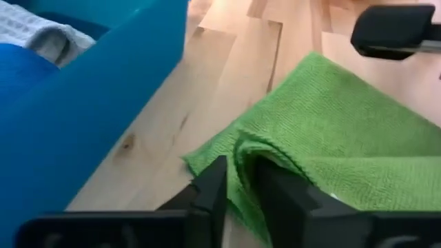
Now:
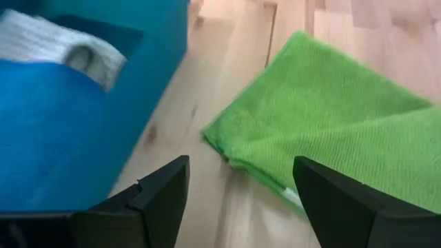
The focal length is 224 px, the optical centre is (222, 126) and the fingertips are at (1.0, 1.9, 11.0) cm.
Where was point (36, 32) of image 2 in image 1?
[9, 18]
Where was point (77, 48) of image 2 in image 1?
[48, 32]
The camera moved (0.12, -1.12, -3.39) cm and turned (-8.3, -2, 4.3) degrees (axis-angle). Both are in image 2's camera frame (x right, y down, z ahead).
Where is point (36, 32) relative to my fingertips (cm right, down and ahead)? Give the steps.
In image 1: (9, 18)
Lens distortion: small
With the camera's turn undone = (9, 18) rotated by (8.3, 2, -4.3) degrees = (-1, -3)
Parallax in x = -1 - 36 = -37 px
Pixels from centre = -1 - 222 = -223 px
Depth = (focal length * move right - pixels from centre * move ahead) / parallax = (224 * 0.12 - (-223) * (-3.39)) / (-37) = (26.88 - 755.97) / (-37) = -729.09 / (-37) = 19.7 cm
Right of the camera ≈ -16.6 cm
Down from the camera ≈ -8.4 cm
From the fingertips = (right, down, depth) - fingertips = (-16.6, -8.4, 19.7) - (1.0, 1.9, 11.0) = (-17.6, -10.3, 8.7) cm
Between the fingers? no
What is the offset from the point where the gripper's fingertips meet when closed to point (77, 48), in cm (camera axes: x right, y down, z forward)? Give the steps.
In image 1: (48, 32)
Lens distortion: small
With the camera's turn undone = (48, 32) rotated by (8.3, 2, -4.3) degrees = (41, 9)
Parallax in y = 9 - 48 = -39 px
Pixels from centre = 9 - 126 = -117 px
Depth = (focal length * move down - pixels from centre * move ahead) / parallax = (224 * (-1.12) - (-117) * (-3.39)) / (-39) = (-250.88 - 396.63) / (-39) = -647.51 / (-39) = 16.6 cm
Right of the camera ≈ -10.9 cm
Down from the camera ≈ -5.9 cm
From the fingertips = (right, down, depth) - fingertips = (-10.9, -5.9, 16.6) - (1.0, 1.9, 11.0) = (-11.9, -7.8, 5.6) cm
Between the fingers? no
